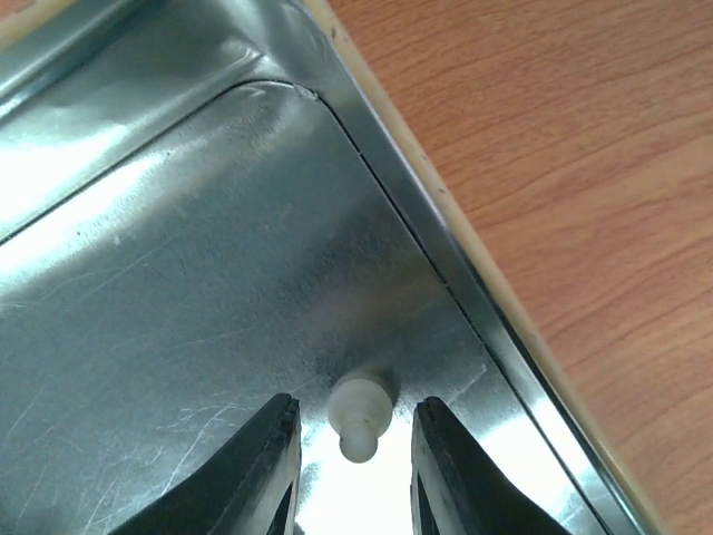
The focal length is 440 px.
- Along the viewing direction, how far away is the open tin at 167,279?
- The open tin at 167,279 sits about 4.3 inches away.
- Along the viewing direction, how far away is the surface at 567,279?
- The surface at 567,279 sits about 4.5 inches away.
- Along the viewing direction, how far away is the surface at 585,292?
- The surface at 585,292 sits about 4.5 inches away.
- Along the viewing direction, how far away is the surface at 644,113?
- The surface at 644,113 sits about 4.4 inches away.
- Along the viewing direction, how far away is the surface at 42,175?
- The surface at 42,175 sits about 3.7 inches away.
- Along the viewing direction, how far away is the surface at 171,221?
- The surface at 171,221 sits about 4.3 inches away.
